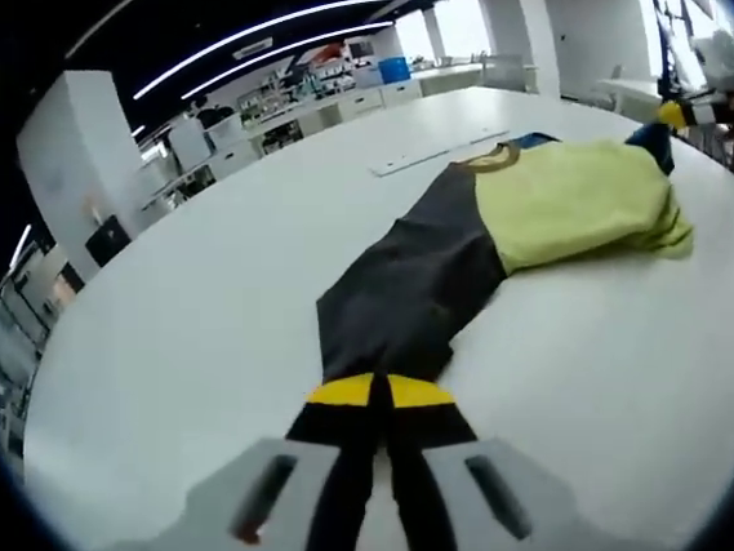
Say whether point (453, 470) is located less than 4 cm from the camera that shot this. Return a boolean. False
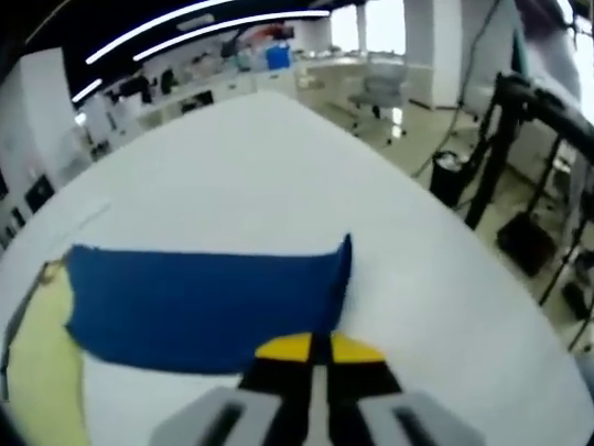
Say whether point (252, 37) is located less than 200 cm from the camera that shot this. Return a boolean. False
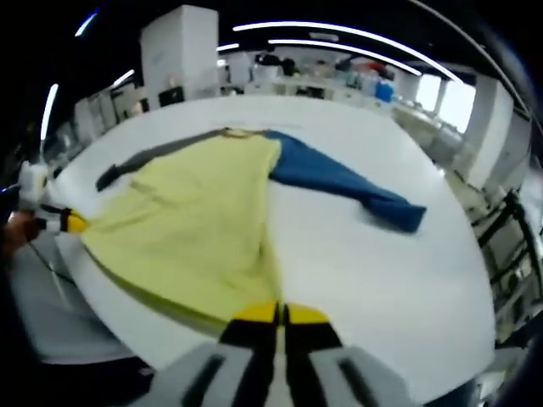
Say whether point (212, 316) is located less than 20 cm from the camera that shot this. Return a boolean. True
